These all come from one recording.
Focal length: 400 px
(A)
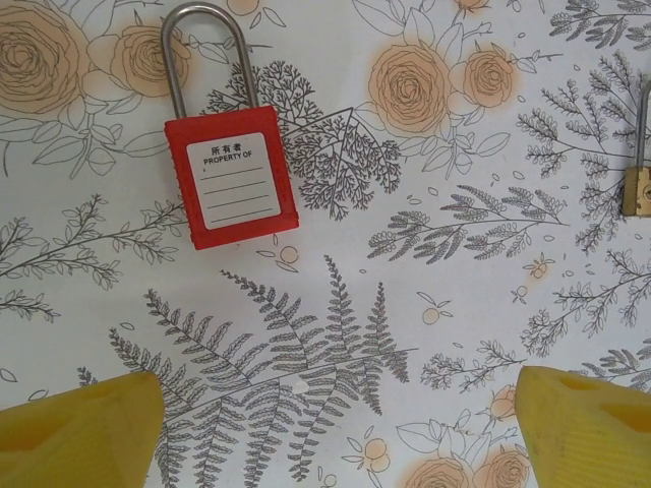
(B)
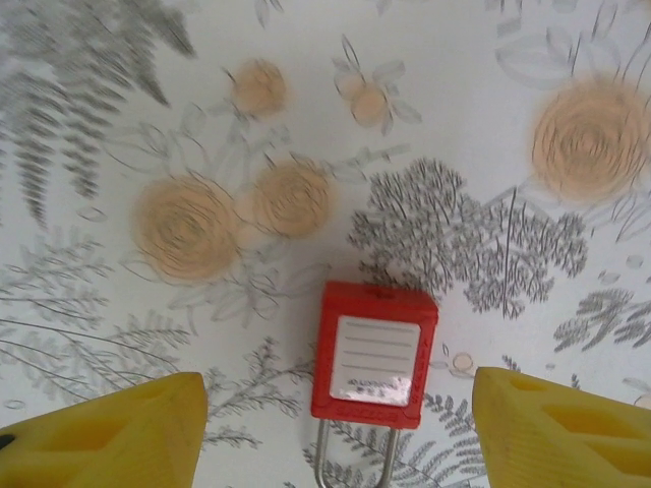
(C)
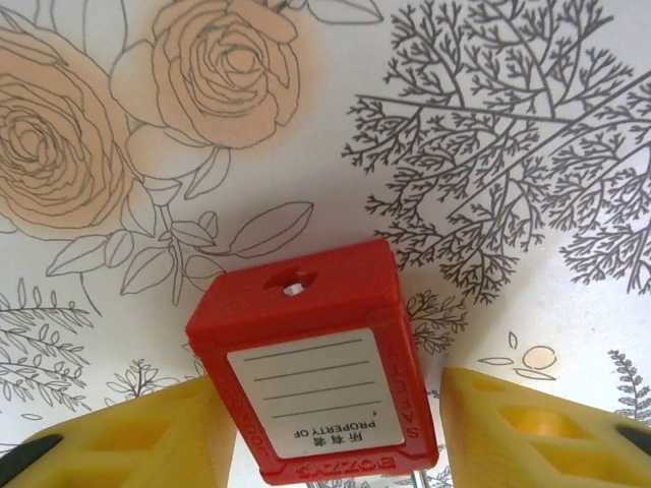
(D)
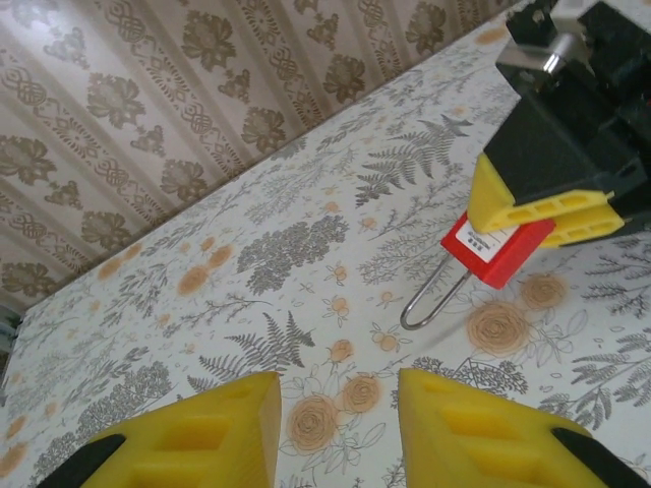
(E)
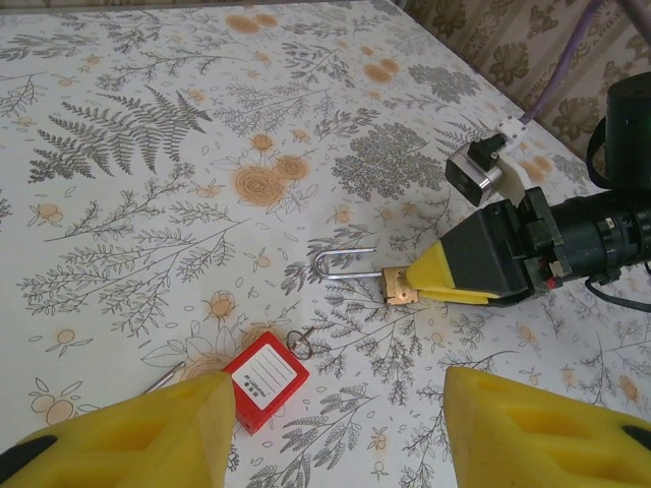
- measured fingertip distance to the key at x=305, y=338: 7 inches
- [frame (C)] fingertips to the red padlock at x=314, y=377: 1 inch
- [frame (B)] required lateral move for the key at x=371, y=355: right
